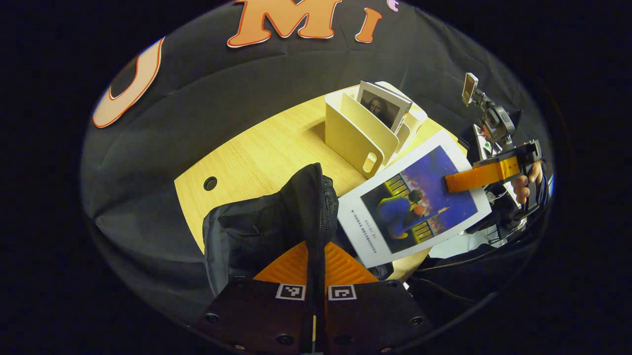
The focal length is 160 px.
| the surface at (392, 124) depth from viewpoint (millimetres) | 378 |
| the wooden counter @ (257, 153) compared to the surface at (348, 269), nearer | surface at (348, 269) |
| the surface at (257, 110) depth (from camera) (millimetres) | 527 |
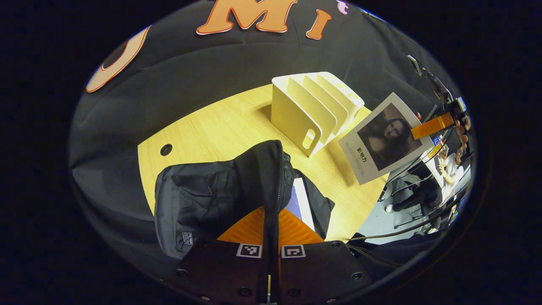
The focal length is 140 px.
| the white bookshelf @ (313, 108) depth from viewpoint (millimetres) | 386 |
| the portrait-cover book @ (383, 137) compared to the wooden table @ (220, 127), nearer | portrait-cover book |
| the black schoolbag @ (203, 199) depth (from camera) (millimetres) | 300 |
